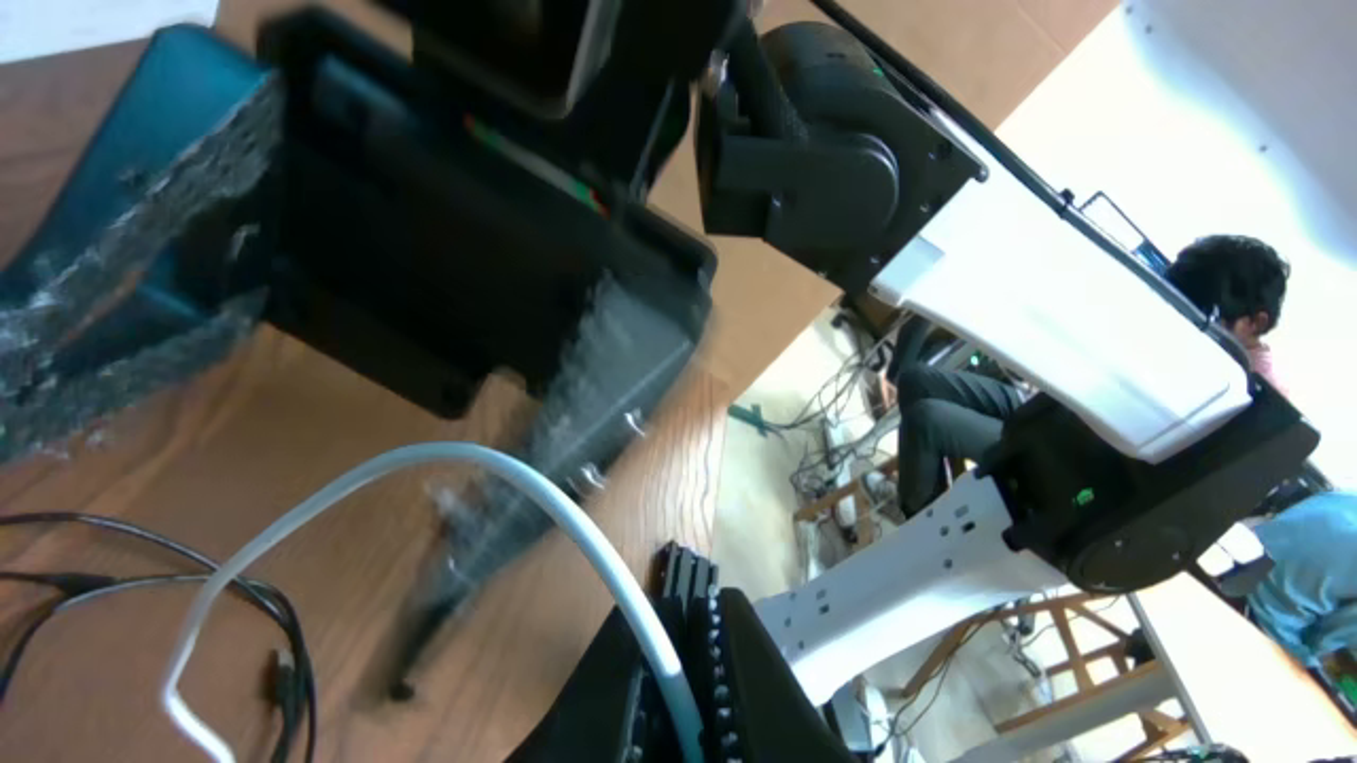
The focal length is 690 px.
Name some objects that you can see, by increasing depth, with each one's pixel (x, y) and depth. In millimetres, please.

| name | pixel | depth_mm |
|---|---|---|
| black cable | [283, 675] | 432 |
| black cable | [302, 691] | 432 |
| black cable | [815, 475] | 2860 |

